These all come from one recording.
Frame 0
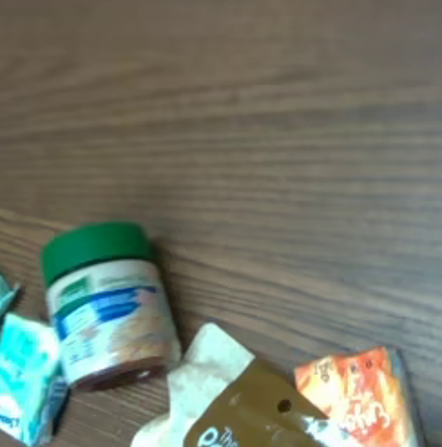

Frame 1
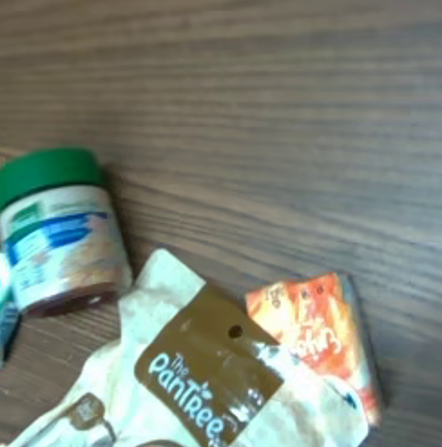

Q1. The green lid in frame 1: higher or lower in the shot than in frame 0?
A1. higher

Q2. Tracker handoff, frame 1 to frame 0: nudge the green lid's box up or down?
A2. down

